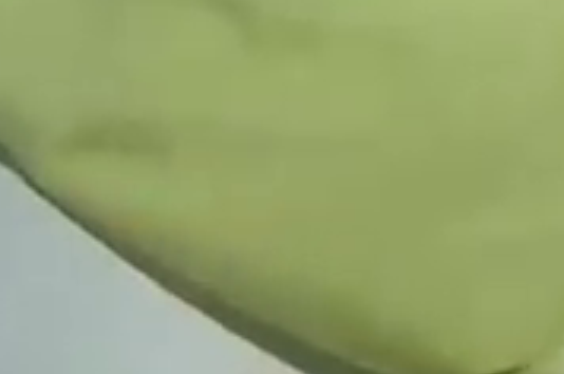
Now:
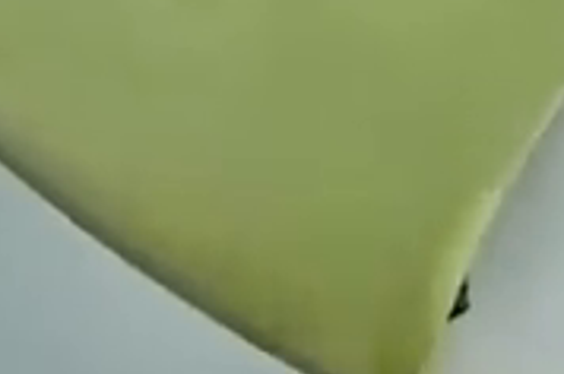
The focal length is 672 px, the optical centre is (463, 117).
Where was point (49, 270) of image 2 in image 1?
out of view
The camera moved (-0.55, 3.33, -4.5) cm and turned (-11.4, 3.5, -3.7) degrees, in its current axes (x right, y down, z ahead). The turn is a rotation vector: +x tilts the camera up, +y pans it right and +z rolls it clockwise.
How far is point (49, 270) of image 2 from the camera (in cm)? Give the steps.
Same point in image 1: out of view, so can't triangulate
Depth by eye ≈ 14.4 cm
